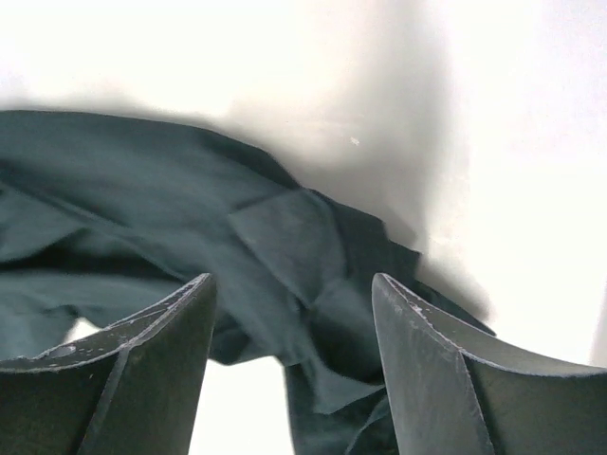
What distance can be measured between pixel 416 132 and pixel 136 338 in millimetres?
169

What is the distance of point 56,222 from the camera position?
28.0cm

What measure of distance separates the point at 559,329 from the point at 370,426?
12.0 cm

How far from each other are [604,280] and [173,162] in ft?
0.816

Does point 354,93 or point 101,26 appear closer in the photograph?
point 354,93

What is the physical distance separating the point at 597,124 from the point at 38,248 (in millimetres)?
374

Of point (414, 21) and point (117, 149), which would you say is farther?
point (117, 149)

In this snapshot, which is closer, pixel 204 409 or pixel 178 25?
pixel 178 25

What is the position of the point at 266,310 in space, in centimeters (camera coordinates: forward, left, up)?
(22.8, 2.3, -4.9)

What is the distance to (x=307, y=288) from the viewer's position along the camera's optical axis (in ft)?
0.691

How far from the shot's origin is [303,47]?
204 millimetres

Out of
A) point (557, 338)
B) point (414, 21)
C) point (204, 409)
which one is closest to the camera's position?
point (414, 21)

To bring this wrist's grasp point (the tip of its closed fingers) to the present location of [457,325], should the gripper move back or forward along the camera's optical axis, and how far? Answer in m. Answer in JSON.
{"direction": "back", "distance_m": 0.056}

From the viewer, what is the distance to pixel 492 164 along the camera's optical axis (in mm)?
190

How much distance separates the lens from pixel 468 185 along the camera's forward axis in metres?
0.197

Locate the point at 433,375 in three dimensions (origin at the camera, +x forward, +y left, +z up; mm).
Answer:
(83, -29, -33)

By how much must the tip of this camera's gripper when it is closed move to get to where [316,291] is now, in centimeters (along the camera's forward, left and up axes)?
(5.9, -1.1, -1.4)

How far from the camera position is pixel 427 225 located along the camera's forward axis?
0.695 ft

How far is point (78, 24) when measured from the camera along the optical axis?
0.251 m

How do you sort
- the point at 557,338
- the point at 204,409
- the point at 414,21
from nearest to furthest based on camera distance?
the point at 414,21 → the point at 557,338 → the point at 204,409

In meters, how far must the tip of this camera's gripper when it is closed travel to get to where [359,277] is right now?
0.058

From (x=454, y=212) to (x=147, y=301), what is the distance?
8.89 inches

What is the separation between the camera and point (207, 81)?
0.231 meters

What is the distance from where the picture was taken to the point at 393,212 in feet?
0.711

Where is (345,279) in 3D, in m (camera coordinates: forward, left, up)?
(0.198, -0.022, -0.026)

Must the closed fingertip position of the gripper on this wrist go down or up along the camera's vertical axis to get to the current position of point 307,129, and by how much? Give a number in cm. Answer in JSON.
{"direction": "up", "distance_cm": 8.0}

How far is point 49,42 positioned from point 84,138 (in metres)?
0.084
